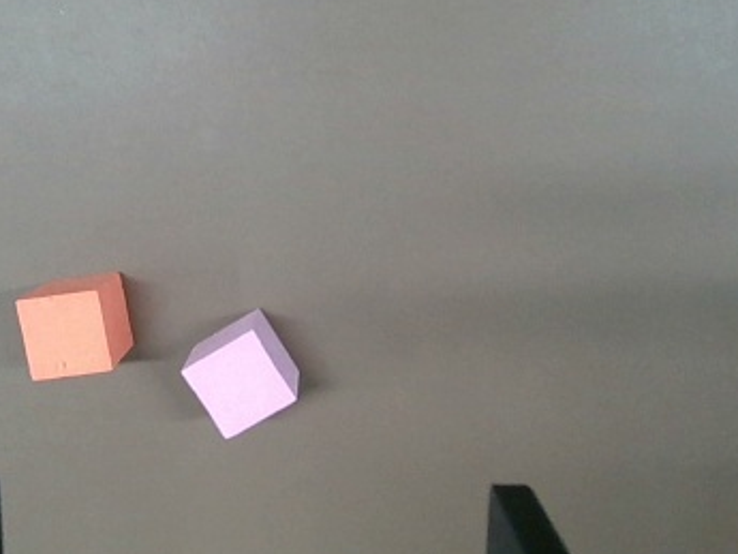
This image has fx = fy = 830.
Prompt: From the camera's view, to catch the orange block near 73,321 before it topples sideways into the purple block near 240,371, put the support on its left or right side?
A) right
B) left
Response: A

Prompt: Stitching this image onto the right end of a panorama, would the purple block near 240,371 sit nearer the stitch line than the far edge?
A) yes
B) no
Response: A

